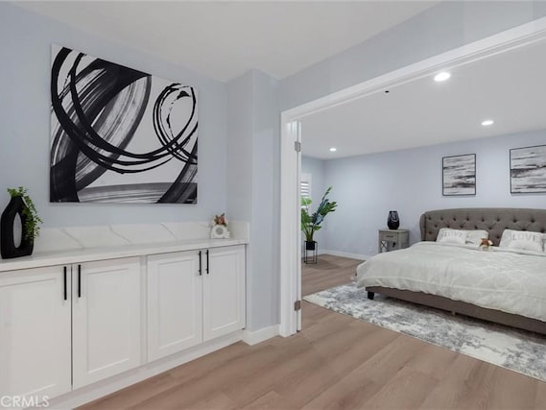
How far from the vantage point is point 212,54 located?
2.31 meters

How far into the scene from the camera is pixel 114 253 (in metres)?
1.79

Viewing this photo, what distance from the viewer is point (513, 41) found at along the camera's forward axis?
1.42 metres

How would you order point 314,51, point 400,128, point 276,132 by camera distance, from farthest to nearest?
point 400,128, point 276,132, point 314,51

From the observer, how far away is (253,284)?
2.53 m

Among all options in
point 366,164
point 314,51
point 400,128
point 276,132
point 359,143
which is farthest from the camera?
point 366,164

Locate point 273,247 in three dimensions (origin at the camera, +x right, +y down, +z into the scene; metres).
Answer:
(0.00, 0.41, 2.68)

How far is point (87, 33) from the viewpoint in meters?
2.04

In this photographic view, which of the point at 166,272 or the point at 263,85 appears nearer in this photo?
the point at 166,272

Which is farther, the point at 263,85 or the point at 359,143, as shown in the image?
the point at 359,143

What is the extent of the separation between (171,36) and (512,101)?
374 cm

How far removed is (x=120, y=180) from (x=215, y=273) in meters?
1.05

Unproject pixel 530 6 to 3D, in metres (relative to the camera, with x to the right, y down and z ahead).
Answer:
(1.27, -0.98, 1.37)

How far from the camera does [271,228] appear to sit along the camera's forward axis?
2664 millimetres

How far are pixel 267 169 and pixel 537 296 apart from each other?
2681 mm

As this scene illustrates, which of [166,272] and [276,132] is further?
[276,132]

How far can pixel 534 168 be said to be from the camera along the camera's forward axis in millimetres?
4319

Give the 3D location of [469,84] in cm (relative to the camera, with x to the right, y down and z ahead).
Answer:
(200, -122, 281)

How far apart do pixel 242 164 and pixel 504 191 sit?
4.64 m

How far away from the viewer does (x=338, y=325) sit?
2897mm

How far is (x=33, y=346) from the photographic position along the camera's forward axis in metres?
1.53

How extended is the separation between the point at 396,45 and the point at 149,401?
2836mm

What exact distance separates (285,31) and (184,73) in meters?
1.04
